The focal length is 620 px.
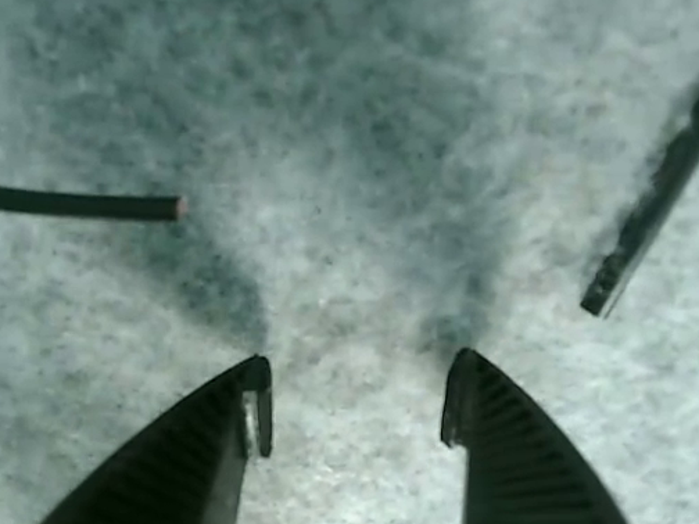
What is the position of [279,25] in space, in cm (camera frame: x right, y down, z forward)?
(-1.0, -3.5, 9.2)

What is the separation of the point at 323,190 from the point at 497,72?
0.033 metres

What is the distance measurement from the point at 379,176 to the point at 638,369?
65 millimetres

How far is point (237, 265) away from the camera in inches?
4.46

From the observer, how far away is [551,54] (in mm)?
94

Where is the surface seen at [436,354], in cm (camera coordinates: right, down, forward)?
(1.7, 1.8, 12.3)

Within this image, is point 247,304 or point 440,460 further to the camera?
point 440,460

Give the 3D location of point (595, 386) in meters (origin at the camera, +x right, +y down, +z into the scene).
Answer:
(0.049, 0.025, 0.127)

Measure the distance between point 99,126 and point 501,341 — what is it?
0.082 metres

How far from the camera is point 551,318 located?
0.119 metres

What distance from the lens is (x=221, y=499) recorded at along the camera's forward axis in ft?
0.307

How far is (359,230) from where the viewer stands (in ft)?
0.359

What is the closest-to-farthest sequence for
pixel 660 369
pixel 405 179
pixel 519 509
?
1. pixel 519 509
2. pixel 405 179
3. pixel 660 369

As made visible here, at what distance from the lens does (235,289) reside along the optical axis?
11.6 cm

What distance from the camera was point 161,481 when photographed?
87mm

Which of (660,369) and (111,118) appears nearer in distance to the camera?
(111,118)

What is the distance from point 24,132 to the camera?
0.101m

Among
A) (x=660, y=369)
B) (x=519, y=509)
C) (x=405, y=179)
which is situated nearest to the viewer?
(x=519, y=509)

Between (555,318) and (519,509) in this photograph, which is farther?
(555,318)

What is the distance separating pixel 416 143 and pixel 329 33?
0.022 m

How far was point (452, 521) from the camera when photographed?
148mm

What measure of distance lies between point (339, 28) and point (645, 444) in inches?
4.19
